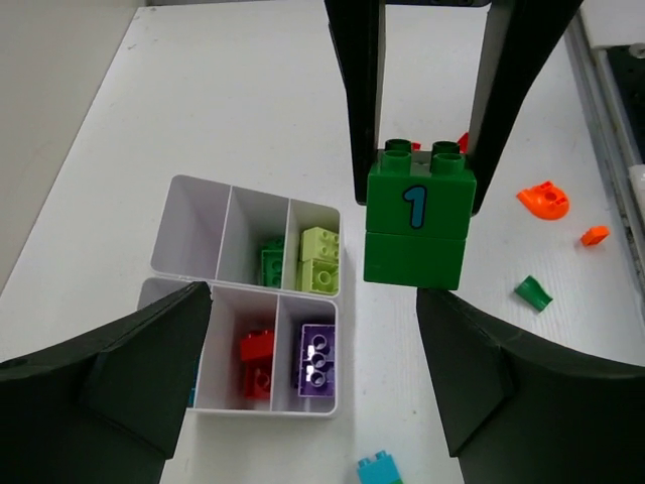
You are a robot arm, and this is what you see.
Suppose the green brick at (424, 262) and the purple brick at (316, 378) switched positions. On which side of the green brick at (424, 262) would the purple brick at (316, 378) then be, right or left?
=> right
Sorting the image centre and the green brick at (424, 262) by x ascending, which comes first, the object or the centre?
=> the centre
Was the camera aimed too far right to have the white six-compartment tray at (216, 226) centred?
=> yes
